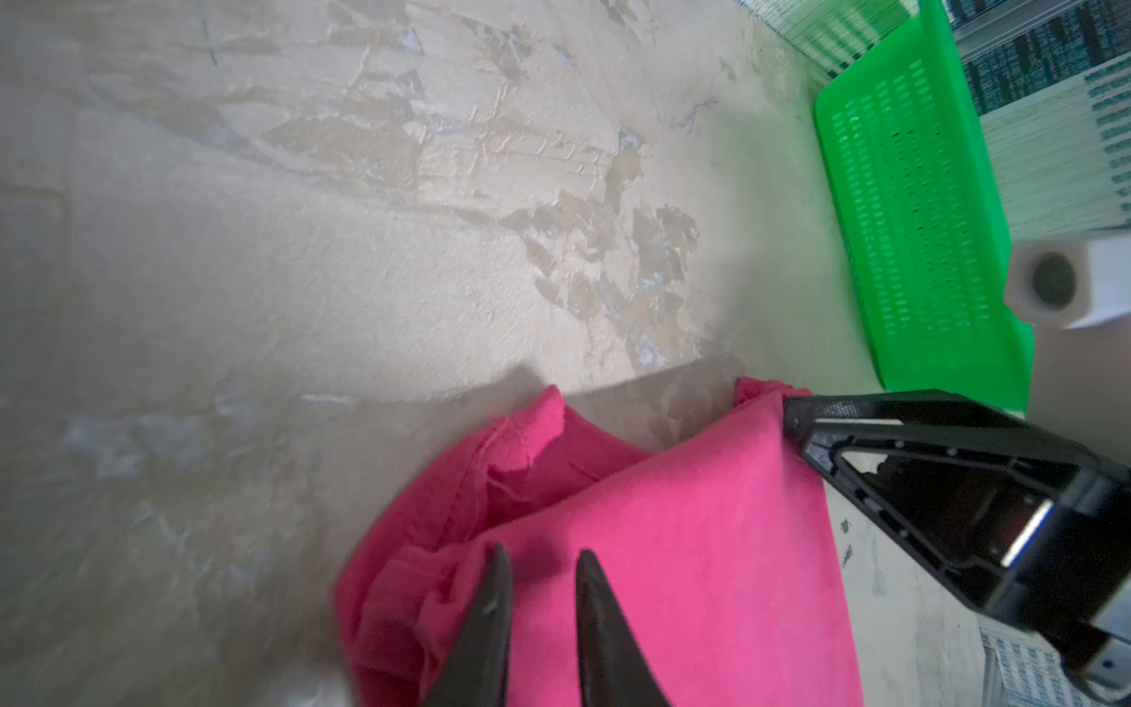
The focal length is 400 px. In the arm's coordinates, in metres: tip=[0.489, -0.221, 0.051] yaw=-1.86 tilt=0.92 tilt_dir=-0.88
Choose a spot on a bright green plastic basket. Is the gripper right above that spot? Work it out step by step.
Bright green plastic basket: pixel (919, 215)
Spot straight below the gripper: (475, 546)
Gap right in the picture ≈ 0.379 m
Gap up in the picture ≈ 0.208 m
Picture right, in the arm's axes = (cos(yaw), sin(yaw)) = (cos(-1.86), sin(-1.86)) = (-0.285, -0.958)
Picture up, in the arm's axes = (-sin(yaw), cos(yaw)) = (0.958, -0.285)
Move = gap right × picture right + gap up × picture up = 0.379 × (-0.285, -0.958) + 0.208 × (0.958, -0.285) = (0.091, -0.422) m
New position = tip + move = (0.489, -0.221) + (0.091, -0.422) = (0.580, -0.643) m
Length of the move = √(0.091² + (-0.422)²) = 0.432 m
Lined up (within 0.02 m)? 0.432 ≥ 0.02, so no
